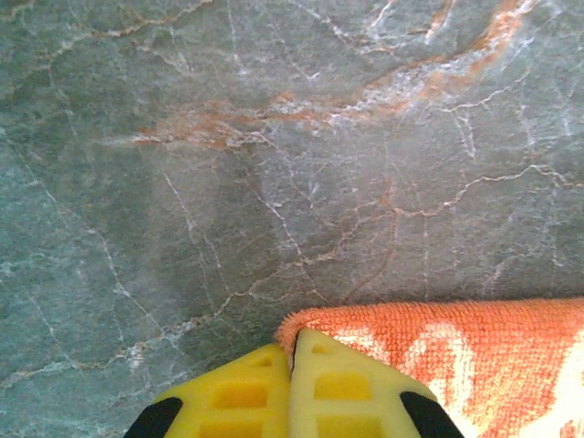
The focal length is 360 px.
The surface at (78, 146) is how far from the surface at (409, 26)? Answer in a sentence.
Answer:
The 3D distance between the surface at (409, 26) and the surface at (78, 146) comes to 3.2 in.
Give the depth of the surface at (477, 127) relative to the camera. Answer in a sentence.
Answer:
From the lens, the surface at (477, 127) is about 3.5 in away.
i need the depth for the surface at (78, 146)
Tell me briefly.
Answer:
The surface at (78, 146) is at a depth of 3.3 in.
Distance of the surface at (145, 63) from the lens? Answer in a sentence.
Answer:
Along the camera's viewing axis, the surface at (145, 63) is 3.2 in out.
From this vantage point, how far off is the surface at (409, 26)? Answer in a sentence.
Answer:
In this image, the depth of the surface at (409, 26) is roughly 3.2 in.
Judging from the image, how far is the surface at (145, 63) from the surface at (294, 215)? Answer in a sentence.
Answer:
In the real scene, the surface at (145, 63) and the surface at (294, 215) are separated by 1.9 in, point to point.
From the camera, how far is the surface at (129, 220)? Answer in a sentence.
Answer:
Judging by eye, the surface at (129, 220) is 3.4 in from the camera.
